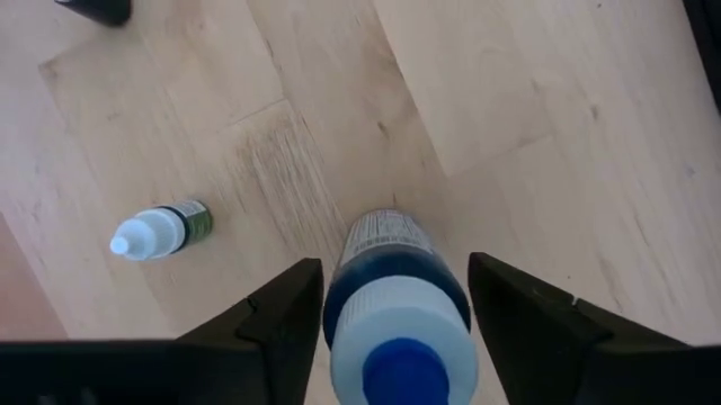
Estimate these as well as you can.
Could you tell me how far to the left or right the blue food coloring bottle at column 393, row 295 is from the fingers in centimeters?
left by 0.4 cm
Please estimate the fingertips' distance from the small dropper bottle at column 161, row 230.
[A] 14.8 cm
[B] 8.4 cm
B
